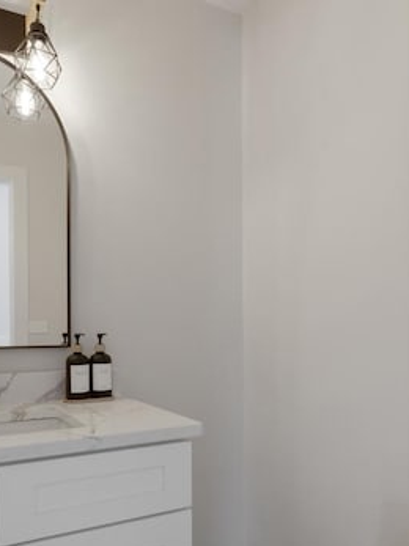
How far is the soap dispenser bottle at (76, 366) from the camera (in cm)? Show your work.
Endpoints: (78, 333), (78, 399)
Physical size ~ 22.2 cm
Size in the image = 399 - 333 = 66 px
Focal length ~ 470 px
Distance from the camera = focal length * physical size / size in the image = 470 * 22.2 / 66 = 158.1 cm
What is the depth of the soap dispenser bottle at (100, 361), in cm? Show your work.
Endpoints: (101, 332), (101, 397)
Physical size ~ 22.1 cm
Size in the image = 397 - 332 = 65 px
Distance from the camera = focal length * physical size / size in the image = 470 * 22.1 / 65 = 159.8 cm
